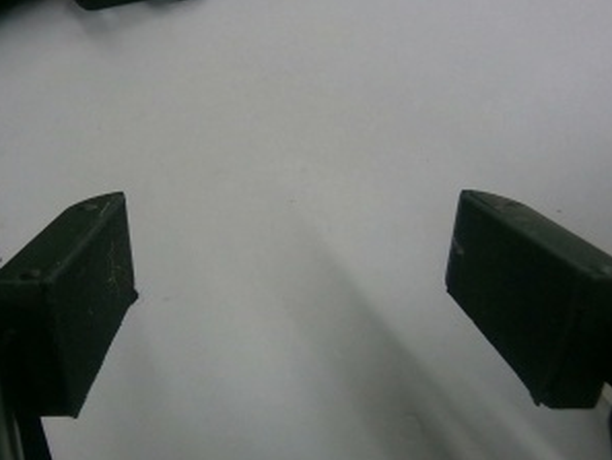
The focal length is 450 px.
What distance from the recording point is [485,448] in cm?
12.6

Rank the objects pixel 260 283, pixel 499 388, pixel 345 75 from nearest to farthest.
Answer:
pixel 499 388 < pixel 260 283 < pixel 345 75

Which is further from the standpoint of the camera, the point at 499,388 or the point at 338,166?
the point at 338,166

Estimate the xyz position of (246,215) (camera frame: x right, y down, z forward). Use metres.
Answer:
(-0.024, -0.006, 0.179)

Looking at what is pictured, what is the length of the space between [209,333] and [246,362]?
0.057 feet

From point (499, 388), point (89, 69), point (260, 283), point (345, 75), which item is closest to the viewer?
point (499, 388)

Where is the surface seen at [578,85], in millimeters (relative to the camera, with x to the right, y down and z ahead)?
(108, -58, 190)

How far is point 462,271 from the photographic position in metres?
0.104

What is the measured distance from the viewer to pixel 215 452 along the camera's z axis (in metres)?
0.133

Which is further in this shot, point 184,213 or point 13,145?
point 13,145

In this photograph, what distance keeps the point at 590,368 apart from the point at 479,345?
0.063m

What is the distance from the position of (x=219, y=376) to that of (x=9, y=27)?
0.304 meters

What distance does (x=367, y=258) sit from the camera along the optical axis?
0.161 metres

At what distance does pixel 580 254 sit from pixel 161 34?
0.836 ft

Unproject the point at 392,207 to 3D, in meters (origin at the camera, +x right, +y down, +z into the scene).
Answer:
(0.032, -0.008, 0.171)

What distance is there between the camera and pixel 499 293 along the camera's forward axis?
0.093 metres

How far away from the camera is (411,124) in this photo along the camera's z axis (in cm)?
19.2

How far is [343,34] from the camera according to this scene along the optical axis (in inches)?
9.15

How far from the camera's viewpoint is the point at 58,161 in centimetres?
21.3

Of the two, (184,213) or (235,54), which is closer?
(184,213)

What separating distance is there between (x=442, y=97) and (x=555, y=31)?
0.062 metres

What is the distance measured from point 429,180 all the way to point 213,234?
0.282 feet

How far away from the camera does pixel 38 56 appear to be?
26.9 cm
